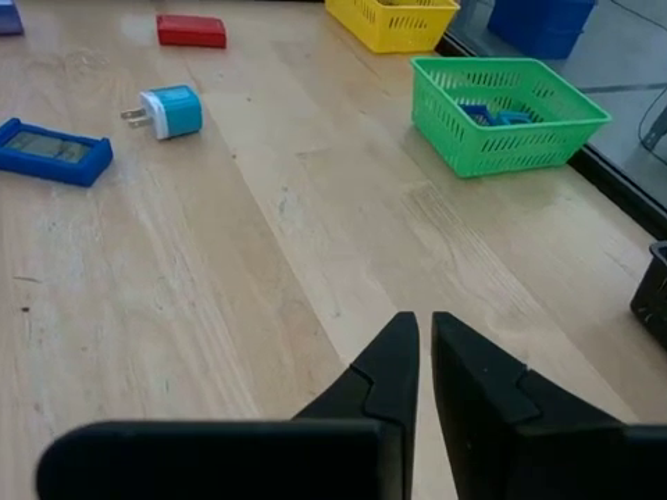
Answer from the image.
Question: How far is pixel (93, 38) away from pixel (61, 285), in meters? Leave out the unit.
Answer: 0.295

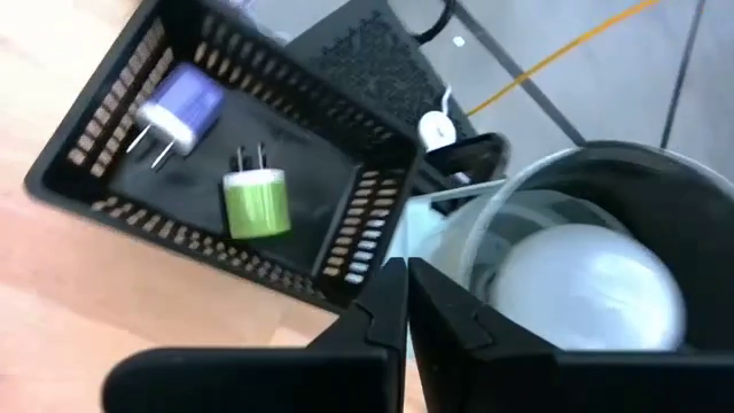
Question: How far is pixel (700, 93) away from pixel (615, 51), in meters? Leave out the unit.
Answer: 1.029

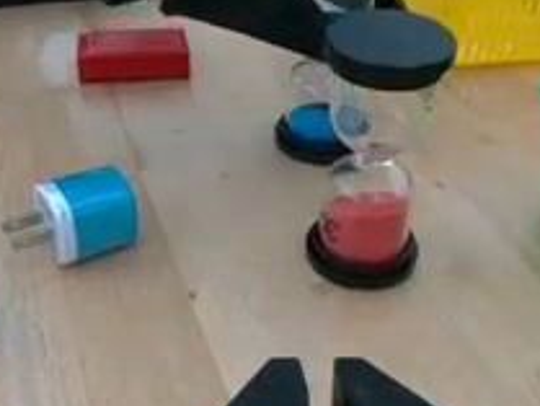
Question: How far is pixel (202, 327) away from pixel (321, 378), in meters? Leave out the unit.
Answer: 0.049

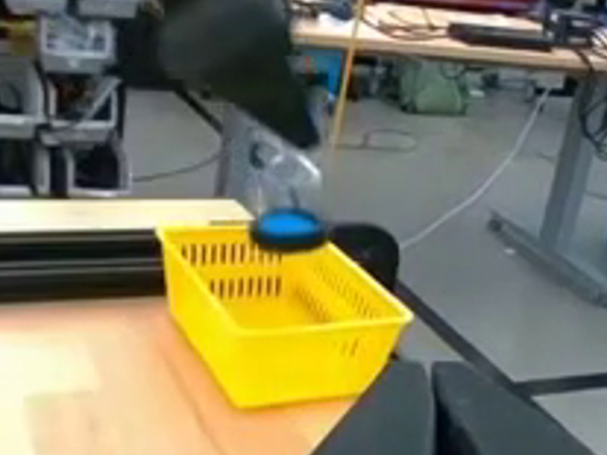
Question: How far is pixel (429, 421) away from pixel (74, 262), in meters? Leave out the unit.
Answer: 0.581

